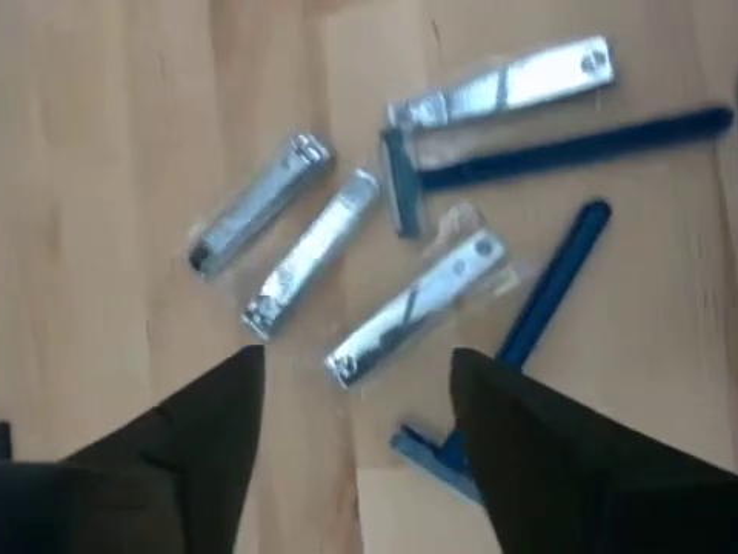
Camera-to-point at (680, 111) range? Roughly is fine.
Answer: Depth: 17cm.
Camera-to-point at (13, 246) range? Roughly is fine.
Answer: Depth: 23cm.
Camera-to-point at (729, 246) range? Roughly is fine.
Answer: Depth: 17cm.
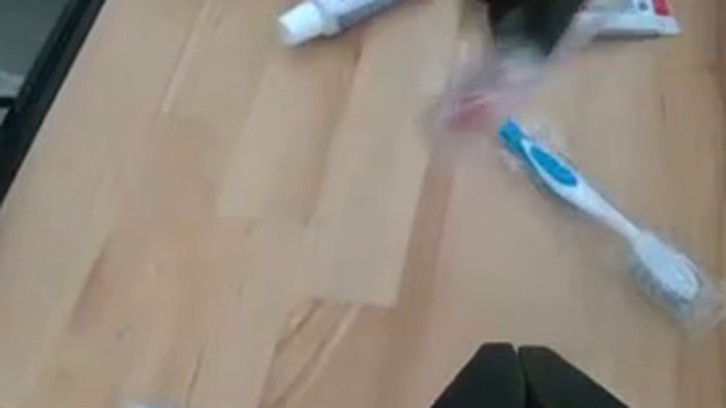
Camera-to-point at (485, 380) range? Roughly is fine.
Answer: Depth: 9cm.
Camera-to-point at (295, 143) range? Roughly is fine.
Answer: Depth: 40cm.
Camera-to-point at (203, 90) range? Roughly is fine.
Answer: Depth: 43cm.
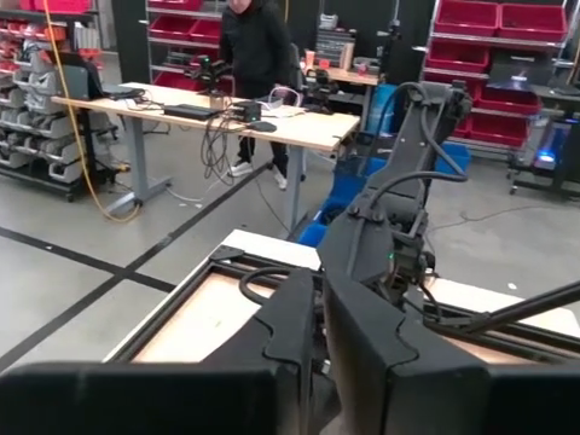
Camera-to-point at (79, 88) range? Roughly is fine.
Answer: Depth: 237cm.
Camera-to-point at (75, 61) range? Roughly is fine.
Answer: Depth: 233cm.
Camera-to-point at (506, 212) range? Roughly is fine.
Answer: Depth: 323cm.
